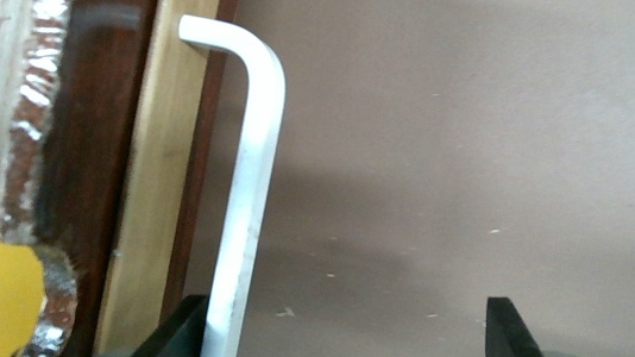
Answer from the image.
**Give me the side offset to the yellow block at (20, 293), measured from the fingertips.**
About 0.109 metres to the left.

